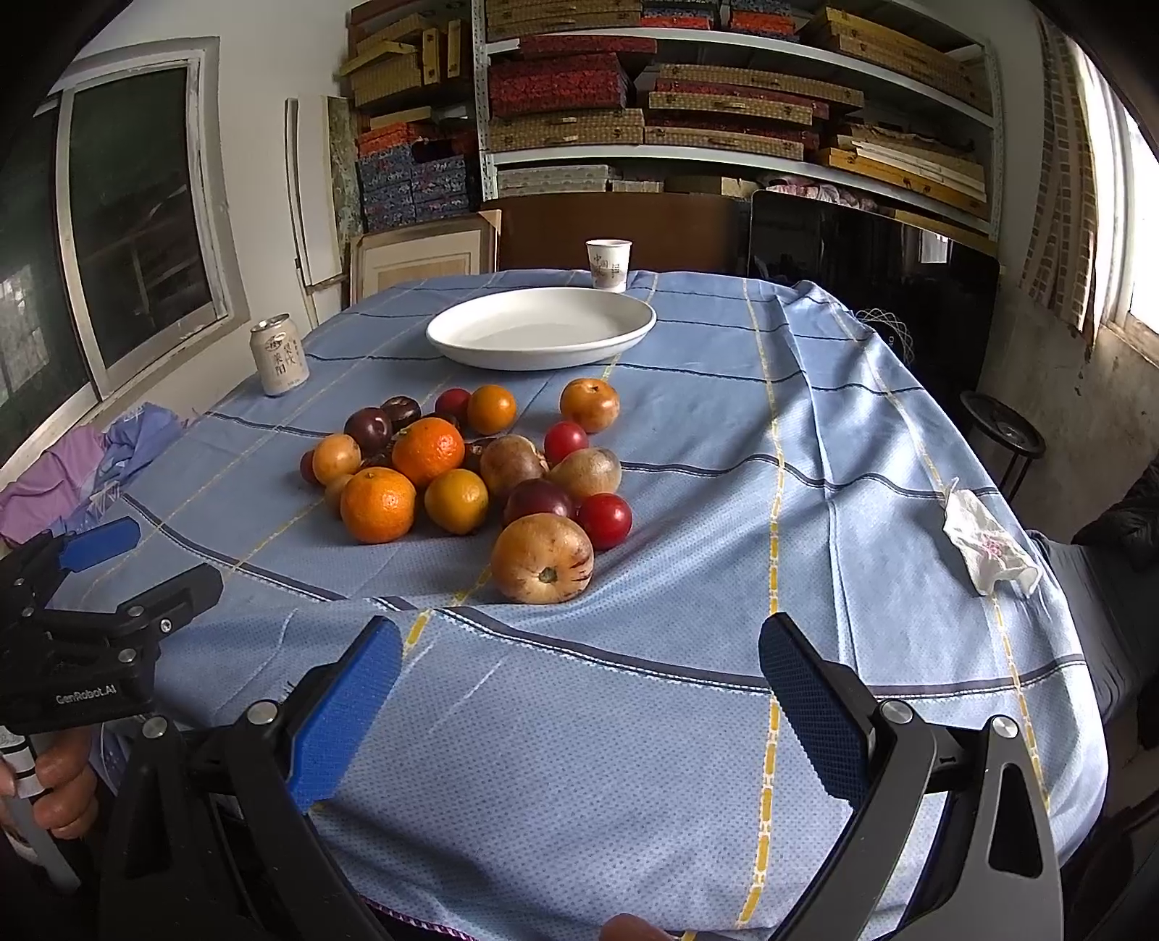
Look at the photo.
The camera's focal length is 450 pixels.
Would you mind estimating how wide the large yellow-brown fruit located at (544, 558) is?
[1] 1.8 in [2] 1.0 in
1

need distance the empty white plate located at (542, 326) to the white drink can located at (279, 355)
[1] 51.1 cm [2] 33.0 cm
2

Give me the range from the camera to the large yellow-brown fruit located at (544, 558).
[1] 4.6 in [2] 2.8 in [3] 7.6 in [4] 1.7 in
3

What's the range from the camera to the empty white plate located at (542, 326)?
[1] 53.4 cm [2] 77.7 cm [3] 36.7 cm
1

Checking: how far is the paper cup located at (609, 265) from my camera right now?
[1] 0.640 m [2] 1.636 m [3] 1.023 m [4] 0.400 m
1

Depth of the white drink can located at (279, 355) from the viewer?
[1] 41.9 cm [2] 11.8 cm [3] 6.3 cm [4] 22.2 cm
1

